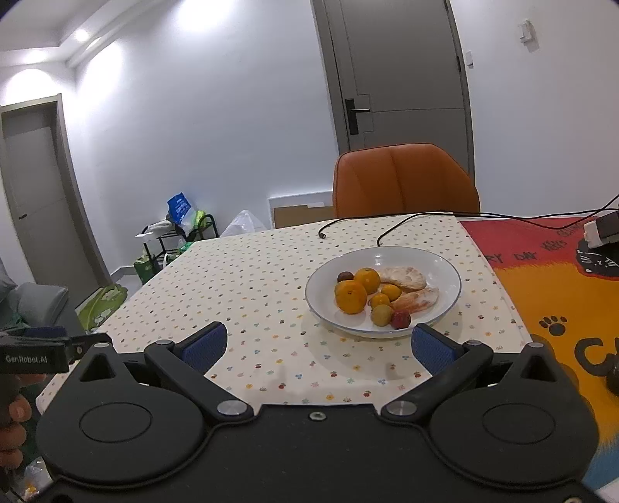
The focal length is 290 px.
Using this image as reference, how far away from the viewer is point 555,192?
0.80 m

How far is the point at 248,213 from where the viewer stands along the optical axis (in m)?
1.92

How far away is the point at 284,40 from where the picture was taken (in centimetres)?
150.8

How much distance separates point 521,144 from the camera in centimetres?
100.4

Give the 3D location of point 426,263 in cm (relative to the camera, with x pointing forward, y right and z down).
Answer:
(41.8, 16.4, 1.1)

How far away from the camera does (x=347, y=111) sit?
65.75 inches

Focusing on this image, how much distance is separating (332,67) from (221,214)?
133.0 centimetres

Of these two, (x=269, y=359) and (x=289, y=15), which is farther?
(x=289, y=15)

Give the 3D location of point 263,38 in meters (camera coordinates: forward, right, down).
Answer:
(1.514, -0.366, -1.456)

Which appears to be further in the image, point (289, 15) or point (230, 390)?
point (289, 15)

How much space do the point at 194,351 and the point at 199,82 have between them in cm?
220.5

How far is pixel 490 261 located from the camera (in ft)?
1.46

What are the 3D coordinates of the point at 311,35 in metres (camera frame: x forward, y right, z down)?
(1.472, -0.041, -1.426)

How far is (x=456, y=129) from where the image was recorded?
1.60 m

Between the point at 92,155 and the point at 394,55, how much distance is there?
108.04 inches

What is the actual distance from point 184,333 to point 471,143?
6.317 feet

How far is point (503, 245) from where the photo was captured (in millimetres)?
489

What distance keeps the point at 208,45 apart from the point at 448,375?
2.29 meters

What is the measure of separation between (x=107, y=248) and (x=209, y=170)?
1.53 m

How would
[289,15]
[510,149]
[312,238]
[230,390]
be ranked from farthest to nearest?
[289,15] → [510,149] → [312,238] → [230,390]

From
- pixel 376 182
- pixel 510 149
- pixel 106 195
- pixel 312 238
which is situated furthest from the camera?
pixel 106 195

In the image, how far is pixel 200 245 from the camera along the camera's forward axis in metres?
0.76

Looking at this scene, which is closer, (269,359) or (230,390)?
(230,390)
